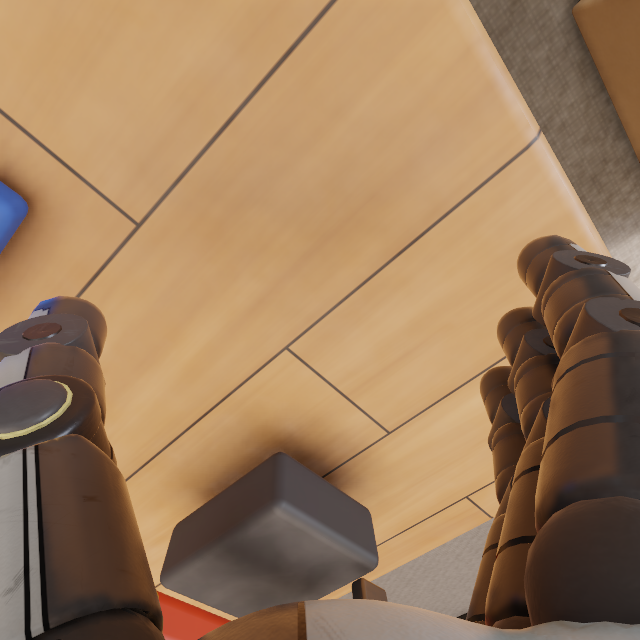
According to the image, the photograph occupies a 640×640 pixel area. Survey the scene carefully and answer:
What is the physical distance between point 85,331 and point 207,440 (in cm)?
21.0

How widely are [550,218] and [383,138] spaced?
4.53 inches

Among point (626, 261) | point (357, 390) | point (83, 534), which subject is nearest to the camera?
point (83, 534)

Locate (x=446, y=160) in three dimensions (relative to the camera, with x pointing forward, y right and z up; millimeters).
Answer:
(216, 71, 89)

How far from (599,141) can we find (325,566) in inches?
44.88

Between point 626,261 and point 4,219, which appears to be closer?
point 4,219

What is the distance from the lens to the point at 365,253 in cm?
24.1

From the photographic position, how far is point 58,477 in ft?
0.247

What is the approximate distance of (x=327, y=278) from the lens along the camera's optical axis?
0.813 ft

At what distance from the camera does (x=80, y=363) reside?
0.115 meters

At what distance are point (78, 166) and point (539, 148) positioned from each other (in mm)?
253

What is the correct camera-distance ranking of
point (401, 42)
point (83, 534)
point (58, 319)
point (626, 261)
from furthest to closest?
point (626, 261)
point (401, 42)
point (58, 319)
point (83, 534)

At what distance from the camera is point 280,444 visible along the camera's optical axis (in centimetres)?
32.0

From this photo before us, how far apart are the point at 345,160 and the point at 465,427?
0.233 metres

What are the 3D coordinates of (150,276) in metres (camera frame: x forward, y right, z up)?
(0.241, -0.106, 0.027)

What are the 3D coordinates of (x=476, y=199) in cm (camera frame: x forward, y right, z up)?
(22.7, 9.2, 7.1)

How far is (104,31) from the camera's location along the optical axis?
0.180 metres

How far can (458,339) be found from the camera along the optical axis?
0.277 meters

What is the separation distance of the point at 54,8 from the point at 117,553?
227 millimetres

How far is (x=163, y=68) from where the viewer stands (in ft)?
0.617

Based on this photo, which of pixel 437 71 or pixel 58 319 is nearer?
pixel 58 319

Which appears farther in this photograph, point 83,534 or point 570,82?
point 570,82

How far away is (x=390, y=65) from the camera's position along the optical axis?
192 mm
